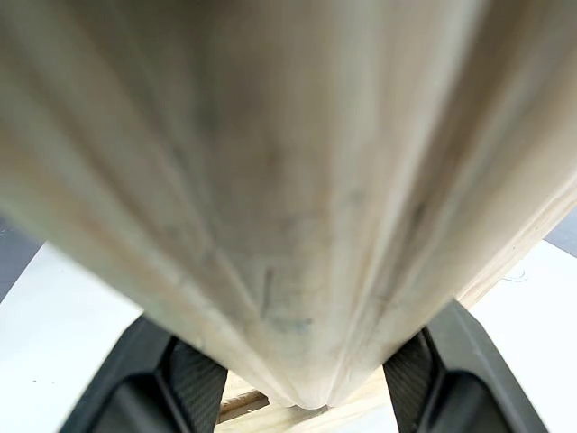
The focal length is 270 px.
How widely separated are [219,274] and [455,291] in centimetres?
5.6

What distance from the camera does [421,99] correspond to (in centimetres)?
5.7

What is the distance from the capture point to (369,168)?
0.06 m

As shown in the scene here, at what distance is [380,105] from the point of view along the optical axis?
0.06 meters

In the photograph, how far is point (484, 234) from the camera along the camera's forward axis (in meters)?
0.06

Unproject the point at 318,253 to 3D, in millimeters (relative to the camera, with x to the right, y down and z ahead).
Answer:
(4, 5, 60)

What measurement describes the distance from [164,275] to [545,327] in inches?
14.70

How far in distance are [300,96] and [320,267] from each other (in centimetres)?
3.6

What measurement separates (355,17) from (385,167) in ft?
0.10

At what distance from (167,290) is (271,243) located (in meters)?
0.03

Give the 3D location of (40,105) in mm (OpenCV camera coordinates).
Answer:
(-51, -25, 53)

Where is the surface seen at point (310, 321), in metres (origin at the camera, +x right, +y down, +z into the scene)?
(0.003, 0.023, 0.067)

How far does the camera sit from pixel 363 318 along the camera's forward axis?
69 millimetres

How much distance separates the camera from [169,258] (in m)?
0.06

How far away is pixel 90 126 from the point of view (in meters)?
0.05

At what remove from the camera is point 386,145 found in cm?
5.9

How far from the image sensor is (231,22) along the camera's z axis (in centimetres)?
4.8

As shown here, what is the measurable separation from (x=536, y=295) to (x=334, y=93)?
1.276ft
